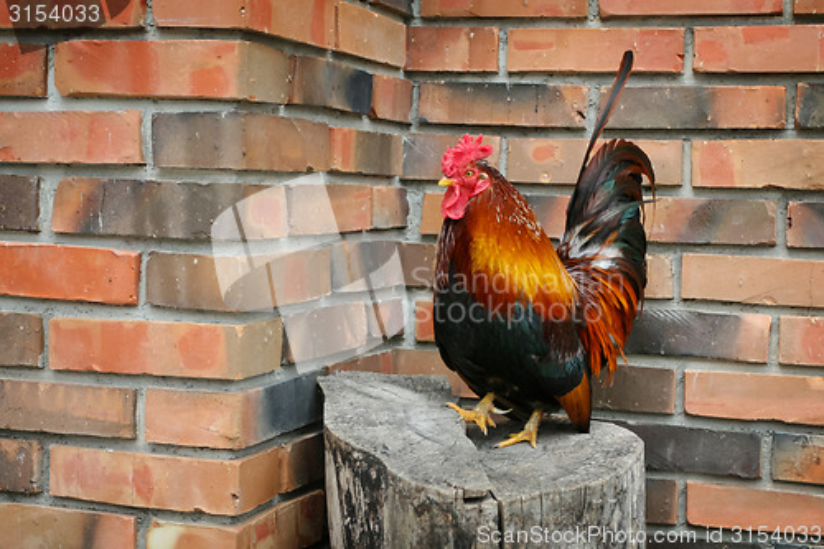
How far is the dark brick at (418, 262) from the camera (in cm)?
249.2
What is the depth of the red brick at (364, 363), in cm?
243.4
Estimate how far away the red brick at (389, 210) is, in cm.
245.2
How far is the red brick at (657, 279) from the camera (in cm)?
240.4
